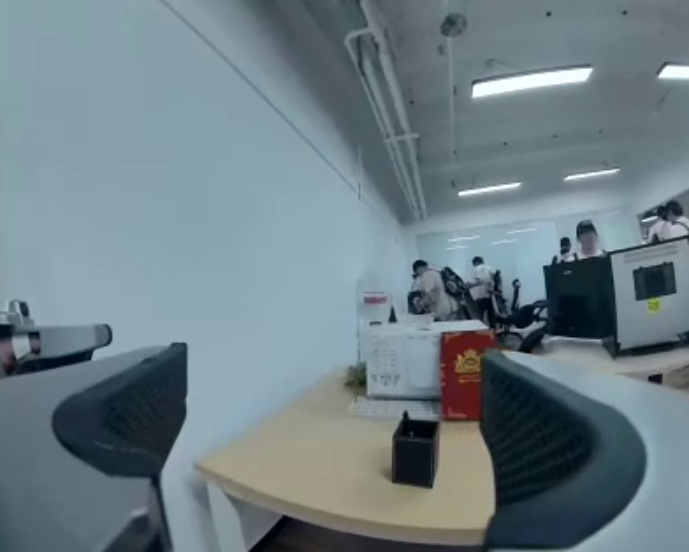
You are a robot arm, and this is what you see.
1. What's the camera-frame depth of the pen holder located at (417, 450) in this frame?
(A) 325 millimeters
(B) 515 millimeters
B
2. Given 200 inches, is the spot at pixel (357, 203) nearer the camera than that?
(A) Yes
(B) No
A
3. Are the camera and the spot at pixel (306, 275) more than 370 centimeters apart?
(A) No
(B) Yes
A
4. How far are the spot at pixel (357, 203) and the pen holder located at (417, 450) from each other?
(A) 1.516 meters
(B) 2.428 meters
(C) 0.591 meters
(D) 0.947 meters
B
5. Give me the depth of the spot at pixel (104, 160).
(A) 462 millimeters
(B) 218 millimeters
A
